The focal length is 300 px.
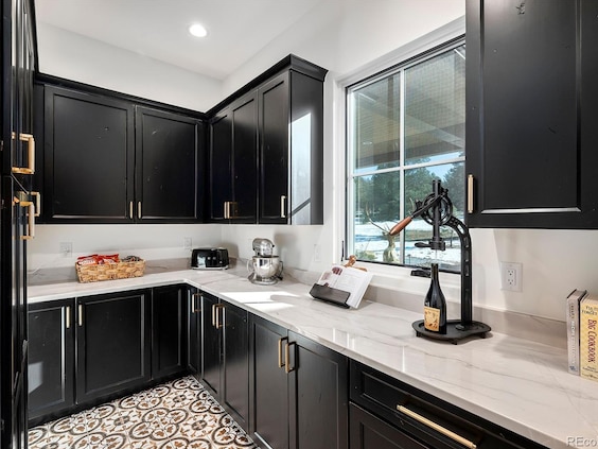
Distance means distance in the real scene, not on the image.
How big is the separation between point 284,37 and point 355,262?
199cm

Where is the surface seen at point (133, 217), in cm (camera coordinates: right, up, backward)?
(-146, 6, -261)

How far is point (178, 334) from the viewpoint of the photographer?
2.54 metres

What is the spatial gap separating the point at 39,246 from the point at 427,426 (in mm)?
3000

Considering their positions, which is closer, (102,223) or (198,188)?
(102,223)

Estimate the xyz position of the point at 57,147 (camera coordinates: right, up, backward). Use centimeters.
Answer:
(-184, 59, -225)

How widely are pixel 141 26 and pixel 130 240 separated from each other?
6.22ft

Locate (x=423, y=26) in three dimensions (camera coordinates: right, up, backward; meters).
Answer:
(0.66, 1.06, -1.60)

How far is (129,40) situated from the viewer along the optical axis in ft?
8.86

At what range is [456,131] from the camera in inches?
61.3

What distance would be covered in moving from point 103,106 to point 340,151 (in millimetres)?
1991

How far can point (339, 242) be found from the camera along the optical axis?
2.13 metres

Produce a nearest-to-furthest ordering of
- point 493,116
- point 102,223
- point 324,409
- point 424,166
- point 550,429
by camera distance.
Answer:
point 550,429, point 493,116, point 324,409, point 424,166, point 102,223

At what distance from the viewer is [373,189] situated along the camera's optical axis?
6.52 feet

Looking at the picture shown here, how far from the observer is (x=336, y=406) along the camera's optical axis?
1.24m

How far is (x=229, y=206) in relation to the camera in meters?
2.67

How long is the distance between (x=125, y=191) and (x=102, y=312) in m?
1.01

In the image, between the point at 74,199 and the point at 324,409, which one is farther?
the point at 74,199

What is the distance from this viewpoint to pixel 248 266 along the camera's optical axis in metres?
2.88

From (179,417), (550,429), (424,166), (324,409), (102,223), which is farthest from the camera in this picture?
(102,223)

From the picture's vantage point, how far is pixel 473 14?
1.12 metres

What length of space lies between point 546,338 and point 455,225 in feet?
1.81

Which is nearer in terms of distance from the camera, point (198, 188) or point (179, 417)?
point (179, 417)
